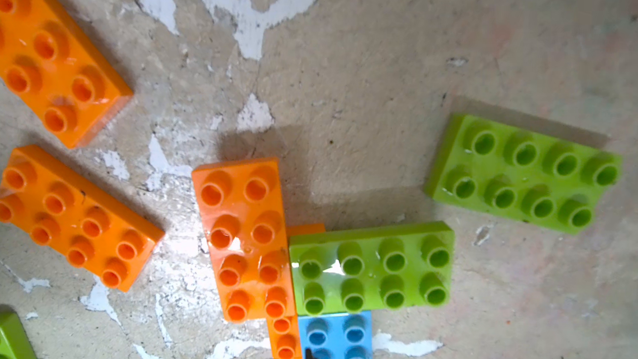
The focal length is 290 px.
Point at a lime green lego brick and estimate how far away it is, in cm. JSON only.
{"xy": [511, 173], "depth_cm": 11.2}
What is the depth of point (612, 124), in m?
0.114
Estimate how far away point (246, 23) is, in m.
0.105
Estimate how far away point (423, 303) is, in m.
0.120
